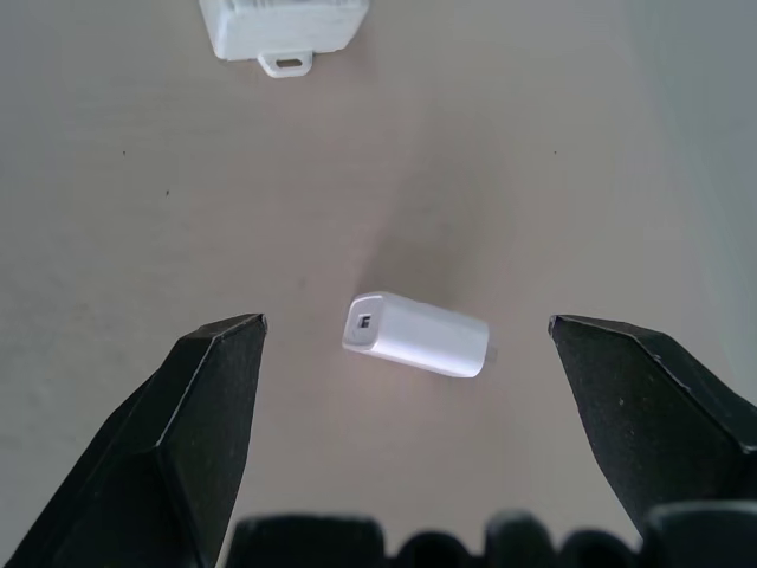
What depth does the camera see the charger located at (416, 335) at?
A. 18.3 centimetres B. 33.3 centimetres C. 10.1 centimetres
A.
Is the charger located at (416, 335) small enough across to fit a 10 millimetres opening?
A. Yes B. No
B.
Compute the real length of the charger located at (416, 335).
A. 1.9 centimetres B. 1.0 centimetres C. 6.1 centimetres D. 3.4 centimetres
C.
